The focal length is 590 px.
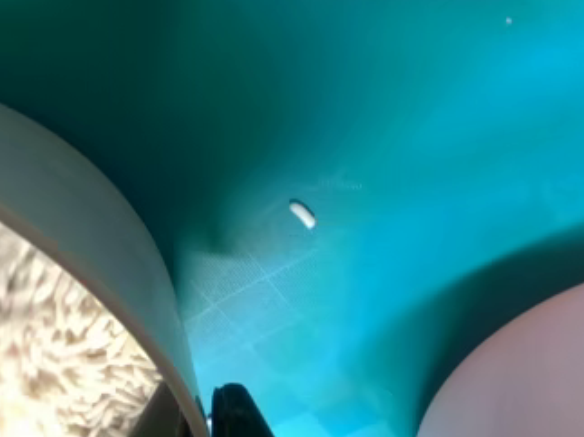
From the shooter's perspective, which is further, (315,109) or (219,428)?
(315,109)

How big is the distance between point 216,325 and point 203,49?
0.057m

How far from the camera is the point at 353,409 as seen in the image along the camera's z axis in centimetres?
13.8

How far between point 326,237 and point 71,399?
61 mm

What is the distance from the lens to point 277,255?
0.380ft

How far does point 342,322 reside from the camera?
4.96 inches

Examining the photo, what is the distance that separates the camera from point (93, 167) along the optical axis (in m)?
0.100

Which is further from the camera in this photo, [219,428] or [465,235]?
[465,235]

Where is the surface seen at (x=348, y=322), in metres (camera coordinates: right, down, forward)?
(0.011, 0.022, 0.126)

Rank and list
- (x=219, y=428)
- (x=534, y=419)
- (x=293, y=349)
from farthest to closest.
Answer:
(x=293, y=349)
(x=534, y=419)
(x=219, y=428)

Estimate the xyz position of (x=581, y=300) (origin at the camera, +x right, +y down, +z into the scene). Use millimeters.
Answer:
(53, 15, 118)

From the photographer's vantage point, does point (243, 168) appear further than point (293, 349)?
No

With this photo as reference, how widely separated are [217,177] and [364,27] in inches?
1.40

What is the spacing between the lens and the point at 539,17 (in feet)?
0.326

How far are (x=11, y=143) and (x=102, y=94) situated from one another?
19mm

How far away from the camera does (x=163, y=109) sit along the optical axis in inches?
3.88

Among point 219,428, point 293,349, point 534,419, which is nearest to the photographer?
point 219,428

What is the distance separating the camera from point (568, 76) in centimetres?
10.5

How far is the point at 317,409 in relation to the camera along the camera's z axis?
137 millimetres

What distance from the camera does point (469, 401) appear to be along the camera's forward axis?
118 millimetres

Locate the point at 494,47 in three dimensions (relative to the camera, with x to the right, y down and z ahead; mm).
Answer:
(33, -28, 101)

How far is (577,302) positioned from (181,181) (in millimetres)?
77

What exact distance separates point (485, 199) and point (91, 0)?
0.257 feet
